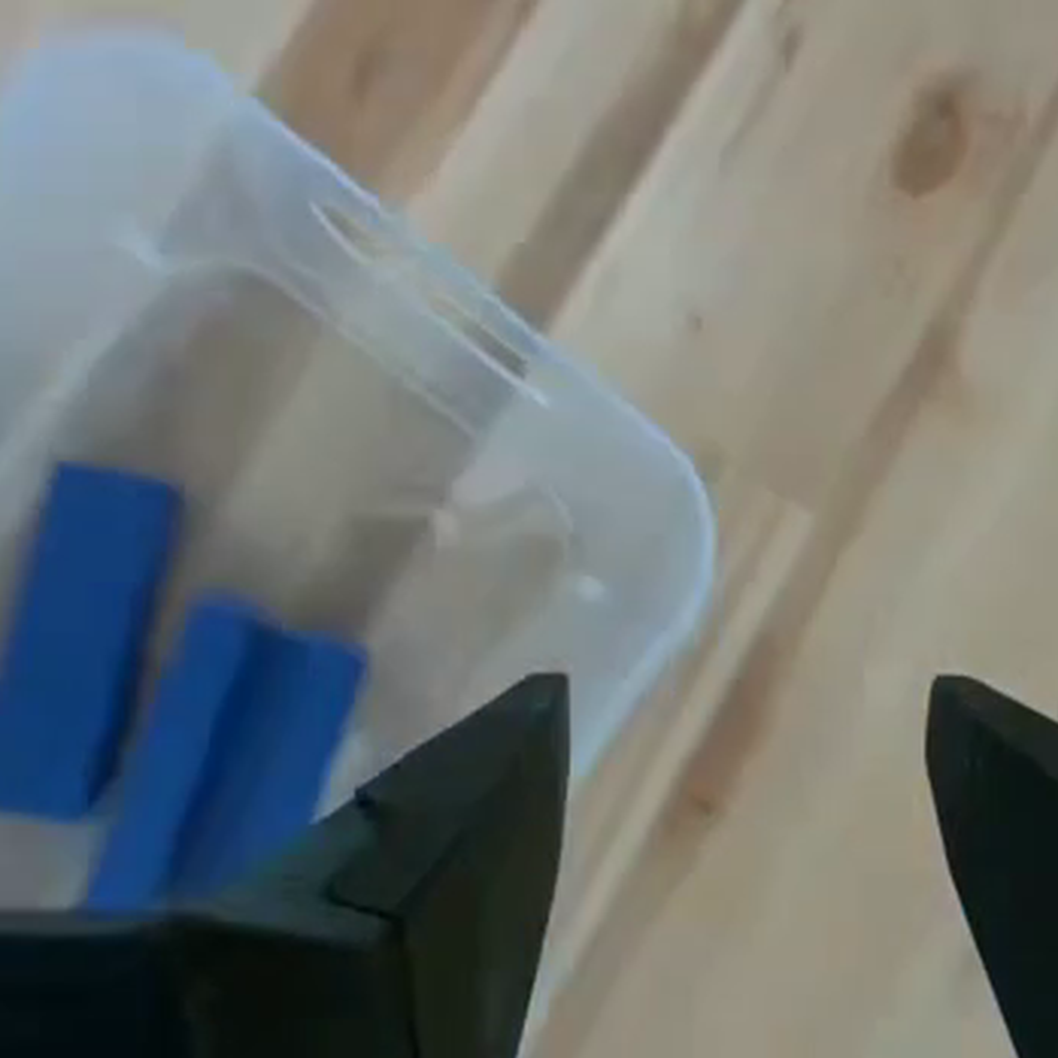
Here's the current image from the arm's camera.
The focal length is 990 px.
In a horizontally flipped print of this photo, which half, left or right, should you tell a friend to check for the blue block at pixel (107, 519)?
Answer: right
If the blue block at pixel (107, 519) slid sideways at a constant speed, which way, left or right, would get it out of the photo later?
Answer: right
